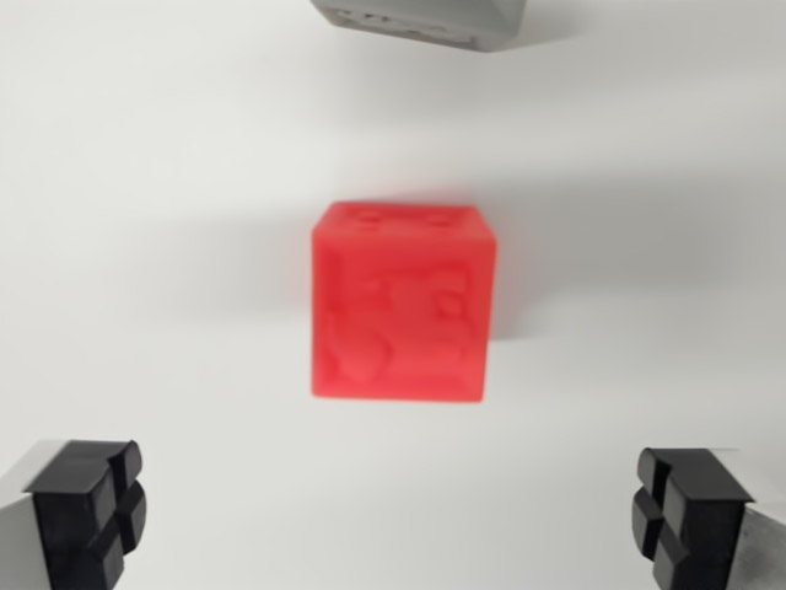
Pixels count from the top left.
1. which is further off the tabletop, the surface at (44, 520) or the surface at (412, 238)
The surface at (44, 520).
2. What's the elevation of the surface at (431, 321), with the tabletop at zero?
53mm.
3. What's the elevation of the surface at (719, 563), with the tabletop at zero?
156mm.
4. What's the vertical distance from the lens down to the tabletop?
230mm.
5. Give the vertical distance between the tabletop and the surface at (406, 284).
52mm.
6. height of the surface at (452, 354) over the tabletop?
54mm.
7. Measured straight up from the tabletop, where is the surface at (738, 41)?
0mm.
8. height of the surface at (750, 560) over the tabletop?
158mm.
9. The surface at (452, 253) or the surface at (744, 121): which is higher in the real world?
The surface at (452, 253).
